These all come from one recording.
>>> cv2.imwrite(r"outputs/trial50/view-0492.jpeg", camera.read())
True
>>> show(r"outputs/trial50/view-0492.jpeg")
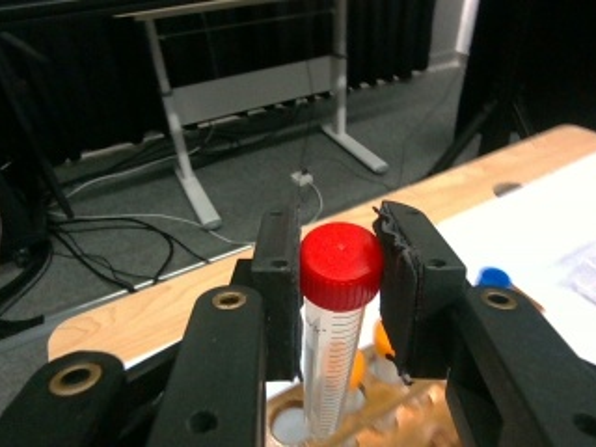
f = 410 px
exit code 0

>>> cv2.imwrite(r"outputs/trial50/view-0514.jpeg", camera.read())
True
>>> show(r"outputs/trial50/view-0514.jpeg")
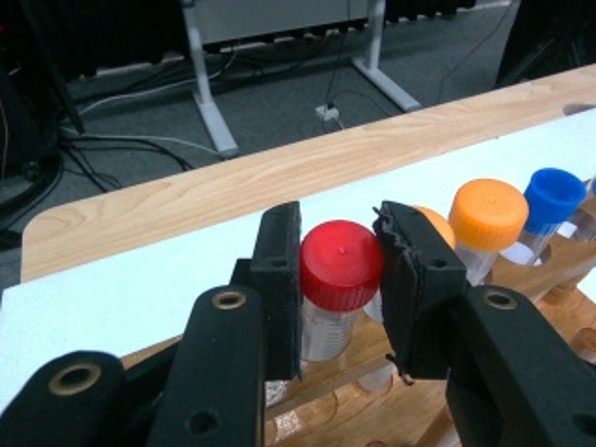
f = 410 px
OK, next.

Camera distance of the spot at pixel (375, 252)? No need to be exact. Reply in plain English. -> The camera is 92 mm from the spot at pixel (375, 252).
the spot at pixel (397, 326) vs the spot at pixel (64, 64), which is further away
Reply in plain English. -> It would be the spot at pixel (64, 64).
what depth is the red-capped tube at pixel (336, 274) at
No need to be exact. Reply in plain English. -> I'd estimate 87 mm.
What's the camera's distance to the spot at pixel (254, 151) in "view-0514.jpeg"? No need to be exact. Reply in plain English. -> 1435 mm.
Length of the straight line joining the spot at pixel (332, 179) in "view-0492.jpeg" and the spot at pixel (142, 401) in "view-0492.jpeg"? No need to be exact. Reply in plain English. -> Around 1659 mm.
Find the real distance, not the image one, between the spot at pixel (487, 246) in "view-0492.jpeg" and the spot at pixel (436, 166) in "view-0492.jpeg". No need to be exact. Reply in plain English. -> Straight line: 1243 mm.
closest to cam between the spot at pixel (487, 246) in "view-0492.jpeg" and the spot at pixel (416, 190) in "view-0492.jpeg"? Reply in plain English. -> Closer: the spot at pixel (487, 246) in "view-0492.jpeg"
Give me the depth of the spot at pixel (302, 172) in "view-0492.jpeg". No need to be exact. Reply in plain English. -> Looks like 1723 mm.
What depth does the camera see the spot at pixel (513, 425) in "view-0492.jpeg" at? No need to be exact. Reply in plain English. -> 51 mm from the camera.
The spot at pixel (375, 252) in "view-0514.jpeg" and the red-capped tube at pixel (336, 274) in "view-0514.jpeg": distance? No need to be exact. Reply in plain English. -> Just about 12 mm.
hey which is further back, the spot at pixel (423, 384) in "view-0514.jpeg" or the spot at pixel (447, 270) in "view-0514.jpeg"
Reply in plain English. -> My answer is the spot at pixel (423, 384) in "view-0514.jpeg".
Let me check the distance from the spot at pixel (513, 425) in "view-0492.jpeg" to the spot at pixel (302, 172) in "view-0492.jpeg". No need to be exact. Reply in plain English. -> Roughly 1689 mm in a straight line.
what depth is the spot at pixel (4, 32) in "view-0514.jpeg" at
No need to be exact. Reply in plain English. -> 1255 mm, roughly.
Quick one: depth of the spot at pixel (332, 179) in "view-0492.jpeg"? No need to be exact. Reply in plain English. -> Its depth is about 1701 mm.
